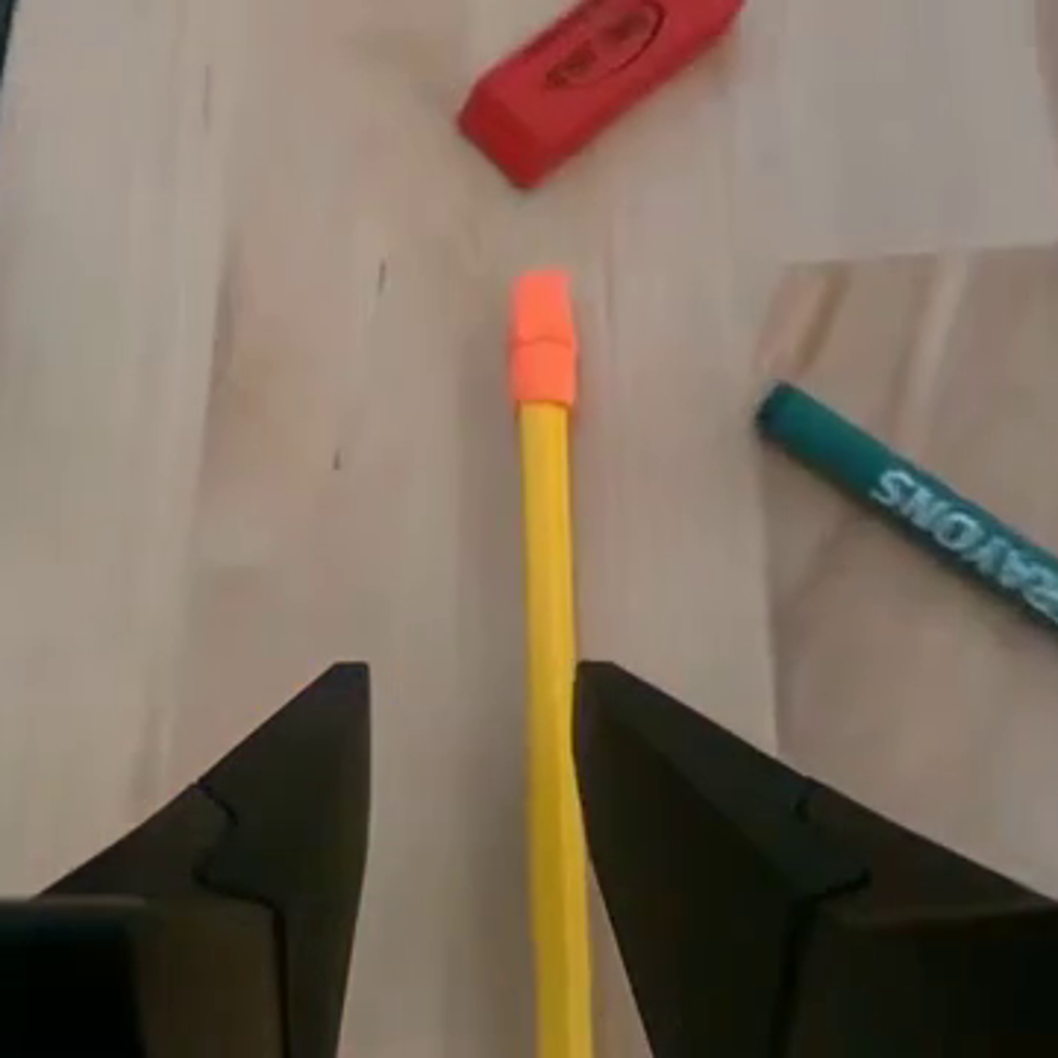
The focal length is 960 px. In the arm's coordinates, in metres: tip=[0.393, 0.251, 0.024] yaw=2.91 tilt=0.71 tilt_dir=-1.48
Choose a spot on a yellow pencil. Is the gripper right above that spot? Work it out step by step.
Yellow pencil: at (551, 648)
Where the gripper would land: (526, 730)
Offset right in the image ≈ 0.005 m
Offset up in the image ≈ 0.011 m
Image right, in the arm's axes = (cos(yaw), sin(yaw)) = (cos(2.91), sin(2.91)) = (-0.973, 0.230)
Image up, in the arm's axes = (-sin(yaw), cos(yaw)) = (-0.230, -0.973)
Move = offset right × image right + offset up × image up = 0.005 × (-0.973, 0.230) + 0.011 × (-0.230, -0.973) = (-0.007, -0.010) m
New position = tip + move = (0.393, 0.251) + (-0.007, -0.010) = (0.386, 0.241) m
Length of the move = √((-0.007)² + (-0.010)²) = 0.012 m
Lined up (within 0.02 m)? 0.012 < 0.02, so yes
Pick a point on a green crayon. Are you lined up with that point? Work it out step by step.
Green crayon: at (1053, 589)
Where the gripper would land: (526, 730)
Offset right in the image ≈ 0.070 m
Offset up in the image ≈ 0.016 m
Image right, in the arm's axes = (cos(yaw), sin(yaw)) = (cos(2.91), sin(2.91)) = (-0.973, 0.230)
Image up, in the arm's axes = (-sin(yaw), cos(yaw)) = (-0.230, -0.973)
Move = offset right × image right + offset up × image up = 0.070 × (-0.973, 0.230) + 0.016 × (-0.230, -0.973) = (-0.072, 0.001) m
New position = tip + move = (0.393, 0.251) + (-0.072, 0.001) = (0.321, 0.252) m
Length of the move = √((-0.072)² + 0.001²) = 0.072 m
Lined up (within 0.02 m)? 0.072 ≥ 0.02, so no
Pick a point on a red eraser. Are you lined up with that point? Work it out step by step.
Red eraser: at (603, 83)
Where the gripper would land: (526, 730)
Offset right in the image ≈ 0.018 m
Offset up in the image ≈ 0.109 m
Image right, in the arm's axes = (cos(yaw), sin(yaw)) = (cos(2.91), sin(2.91)) = (-0.973, 0.230)
Image up, in the arm's axes = (-sin(yaw), cos(yaw)) = (-0.230, -0.973)
Move = offset right × image right + offset up × image up = 0.018 × (-0.973, 0.230) + 0.109 × (-0.230, -0.973) = (-0.043, -0.102) m
New position = tip + move = (0.393, 0.251) + (-0.043, -0.102) = (0.350, 0.149) m
Length of the move = √((-0.043)² + (-0.102)²) = 0.111 m
Lined up (within 0.02 m)? 0.111 ≥ 0.02, so no
